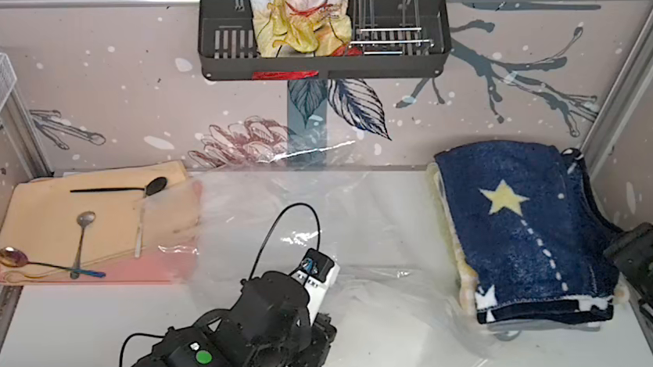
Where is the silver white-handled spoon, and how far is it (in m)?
(144, 199), 1.166 m
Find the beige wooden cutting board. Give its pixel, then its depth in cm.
(136, 208), 116.7 cm
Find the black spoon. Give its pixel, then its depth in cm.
(155, 185), 120.3 cm
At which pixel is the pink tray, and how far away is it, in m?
(133, 222), 1.146 m
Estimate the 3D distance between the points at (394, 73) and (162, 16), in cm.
42.9
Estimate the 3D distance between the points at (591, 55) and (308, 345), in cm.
84.4
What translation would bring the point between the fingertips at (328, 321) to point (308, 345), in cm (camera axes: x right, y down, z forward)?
-3.1, 1.2, -9.6
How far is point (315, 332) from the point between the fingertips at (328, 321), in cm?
10.5
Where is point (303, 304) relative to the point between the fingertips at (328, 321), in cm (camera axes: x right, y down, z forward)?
-4.0, -5.3, -19.4
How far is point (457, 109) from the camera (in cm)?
119.6
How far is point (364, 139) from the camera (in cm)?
123.6
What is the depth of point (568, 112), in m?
1.209
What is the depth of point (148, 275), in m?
1.064
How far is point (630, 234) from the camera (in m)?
0.735
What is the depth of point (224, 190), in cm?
119.2
